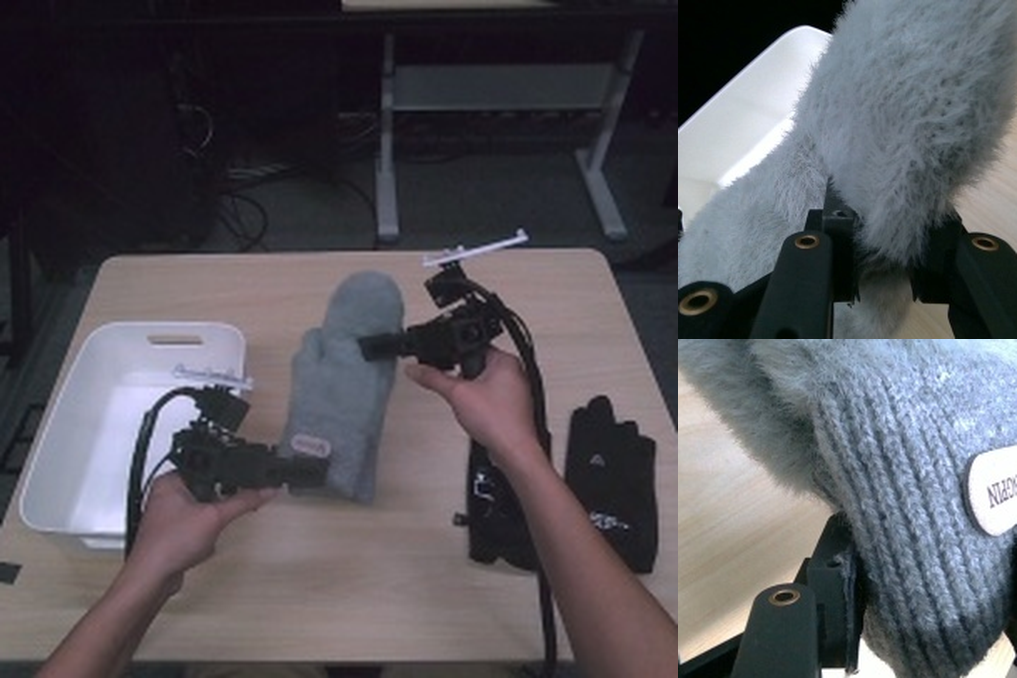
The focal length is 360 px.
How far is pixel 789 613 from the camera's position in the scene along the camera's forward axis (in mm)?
64

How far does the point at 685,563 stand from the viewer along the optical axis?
0.200m

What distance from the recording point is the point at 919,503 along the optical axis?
2.90 inches

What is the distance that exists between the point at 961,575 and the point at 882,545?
0.059 ft

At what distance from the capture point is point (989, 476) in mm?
76

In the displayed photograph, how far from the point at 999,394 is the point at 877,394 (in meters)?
0.031

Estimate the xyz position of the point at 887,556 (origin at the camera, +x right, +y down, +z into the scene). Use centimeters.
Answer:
(0.9, 1.0, 7.6)

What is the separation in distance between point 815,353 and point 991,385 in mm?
40

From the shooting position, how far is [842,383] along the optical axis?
76mm

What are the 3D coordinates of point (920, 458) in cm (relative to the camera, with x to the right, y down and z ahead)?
(1.5, -1.0, 7.3)

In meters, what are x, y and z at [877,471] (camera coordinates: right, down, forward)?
(0.006, -0.007, 0.074)

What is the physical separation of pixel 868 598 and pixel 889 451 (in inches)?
1.33

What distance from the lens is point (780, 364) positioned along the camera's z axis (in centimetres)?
8.3

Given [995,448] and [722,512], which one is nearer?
[995,448]

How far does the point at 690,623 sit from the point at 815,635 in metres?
0.154

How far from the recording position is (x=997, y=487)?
77mm

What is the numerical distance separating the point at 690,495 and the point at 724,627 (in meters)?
0.075

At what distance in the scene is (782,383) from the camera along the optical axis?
84mm

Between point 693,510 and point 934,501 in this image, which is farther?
point 693,510

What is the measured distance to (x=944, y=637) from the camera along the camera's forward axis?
7.6cm

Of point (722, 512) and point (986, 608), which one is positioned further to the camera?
point (722, 512)
